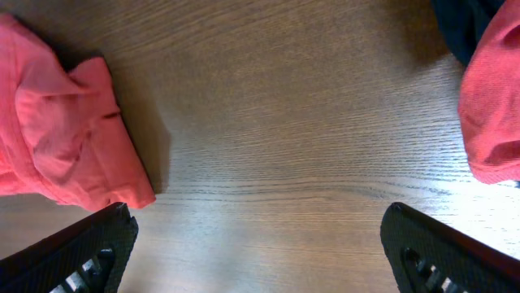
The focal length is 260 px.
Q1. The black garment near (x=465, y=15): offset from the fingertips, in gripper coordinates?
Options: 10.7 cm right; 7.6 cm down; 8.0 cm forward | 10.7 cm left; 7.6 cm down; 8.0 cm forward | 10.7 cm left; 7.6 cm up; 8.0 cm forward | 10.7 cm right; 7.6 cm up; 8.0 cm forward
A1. 10.7 cm right; 7.6 cm up; 8.0 cm forward

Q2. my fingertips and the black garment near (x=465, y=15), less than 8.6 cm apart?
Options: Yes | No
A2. No

